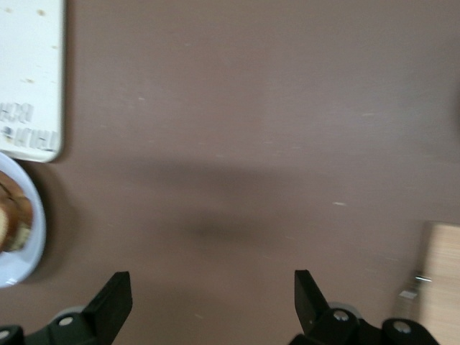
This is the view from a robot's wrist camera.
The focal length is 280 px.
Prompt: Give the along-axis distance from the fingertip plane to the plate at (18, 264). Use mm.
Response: 247 mm

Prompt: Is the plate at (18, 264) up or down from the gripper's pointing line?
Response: down

